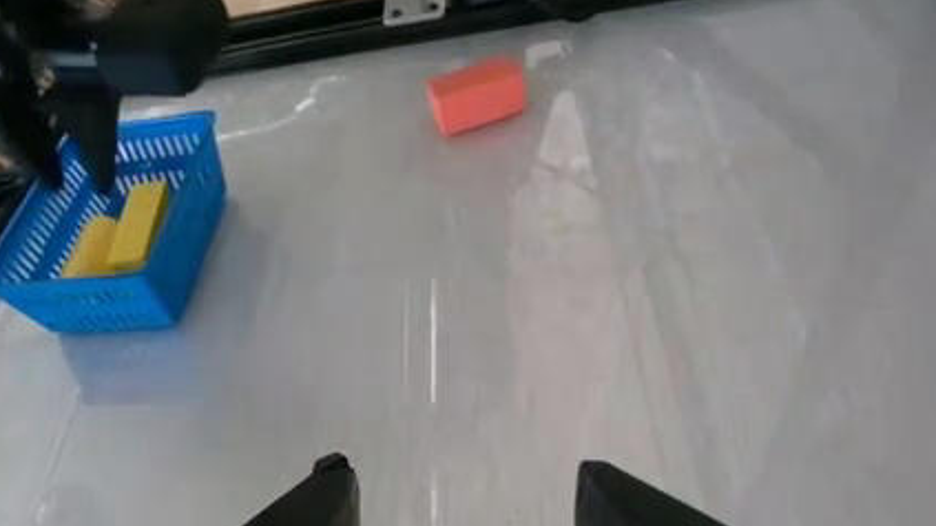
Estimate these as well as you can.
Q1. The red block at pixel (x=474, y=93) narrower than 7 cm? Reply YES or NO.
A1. YES

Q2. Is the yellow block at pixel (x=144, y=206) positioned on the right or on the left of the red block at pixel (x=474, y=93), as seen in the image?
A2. Left

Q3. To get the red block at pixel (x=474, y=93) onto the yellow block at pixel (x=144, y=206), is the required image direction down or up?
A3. Down

